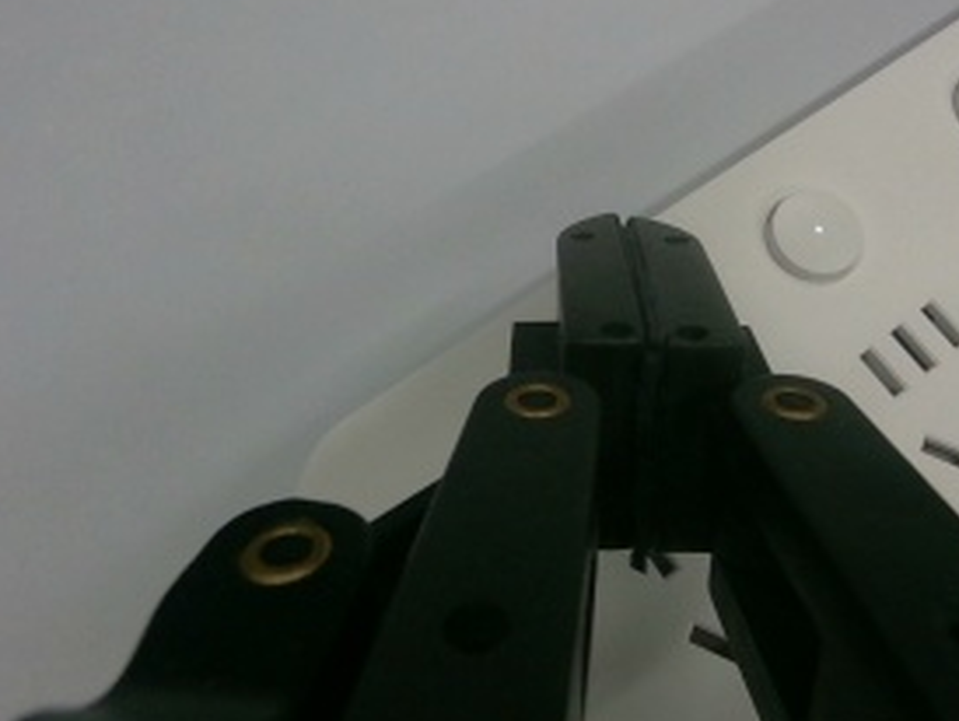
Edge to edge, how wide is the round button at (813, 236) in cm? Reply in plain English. Around 1.5 centimeters across.
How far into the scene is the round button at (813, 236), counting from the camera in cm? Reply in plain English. That's 11.5 centimeters.
